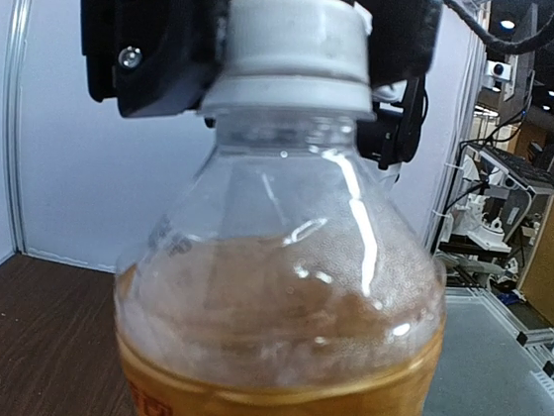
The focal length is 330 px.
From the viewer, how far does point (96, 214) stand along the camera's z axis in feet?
2.24

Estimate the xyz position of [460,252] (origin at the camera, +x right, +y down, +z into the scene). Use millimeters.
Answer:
(709, 166, 1147)

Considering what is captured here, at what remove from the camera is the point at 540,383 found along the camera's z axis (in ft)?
1.49

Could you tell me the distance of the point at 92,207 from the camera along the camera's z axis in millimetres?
677

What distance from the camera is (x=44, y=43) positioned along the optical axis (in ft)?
1.85

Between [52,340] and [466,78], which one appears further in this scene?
[466,78]

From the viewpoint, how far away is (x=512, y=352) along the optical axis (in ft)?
1.83

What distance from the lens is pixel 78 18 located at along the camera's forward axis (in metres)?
0.55

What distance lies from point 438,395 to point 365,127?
1.456 feet

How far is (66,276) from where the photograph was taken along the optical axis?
2.024ft

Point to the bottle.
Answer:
[281, 315]

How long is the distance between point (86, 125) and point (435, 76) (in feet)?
2.48

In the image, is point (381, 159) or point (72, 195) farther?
point (72, 195)

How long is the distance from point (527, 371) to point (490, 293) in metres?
0.36

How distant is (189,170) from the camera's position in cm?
66.1

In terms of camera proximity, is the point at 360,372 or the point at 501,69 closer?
the point at 360,372

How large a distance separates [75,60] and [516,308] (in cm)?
306.9

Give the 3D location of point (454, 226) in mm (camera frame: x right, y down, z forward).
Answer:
(740, 73, 1254)
